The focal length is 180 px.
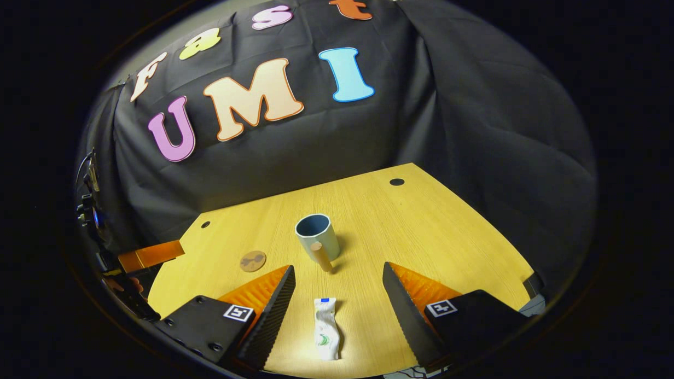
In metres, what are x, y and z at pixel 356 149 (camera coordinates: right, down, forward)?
(0.083, -0.190, 0.708)

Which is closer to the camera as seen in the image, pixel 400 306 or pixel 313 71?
pixel 400 306

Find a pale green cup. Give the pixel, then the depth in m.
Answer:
(316,238), 0.322 m

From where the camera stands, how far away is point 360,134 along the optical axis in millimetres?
678

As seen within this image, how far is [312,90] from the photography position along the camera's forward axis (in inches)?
22.51

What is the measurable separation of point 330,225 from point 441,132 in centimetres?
74.7

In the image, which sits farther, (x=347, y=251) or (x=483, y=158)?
(x=483, y=158)

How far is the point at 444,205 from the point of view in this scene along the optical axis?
439 millimetres

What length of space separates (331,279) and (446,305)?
29.7 cm

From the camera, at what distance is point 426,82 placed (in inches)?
23.05

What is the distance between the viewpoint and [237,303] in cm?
7.0

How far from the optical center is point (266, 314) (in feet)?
0.216

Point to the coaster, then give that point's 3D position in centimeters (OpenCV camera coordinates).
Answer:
[252,260], at (-22.6, 21.5, 39.6)

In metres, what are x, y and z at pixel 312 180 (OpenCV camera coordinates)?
(-0.107, -0.045, 0.751)

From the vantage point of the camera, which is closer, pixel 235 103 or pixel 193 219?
pixel 235 103

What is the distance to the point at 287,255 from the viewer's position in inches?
15.97

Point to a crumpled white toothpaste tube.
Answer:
(326,334)

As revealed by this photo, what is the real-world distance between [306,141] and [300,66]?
1.206ft

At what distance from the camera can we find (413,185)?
22.97 inches

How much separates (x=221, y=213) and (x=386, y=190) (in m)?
0.740
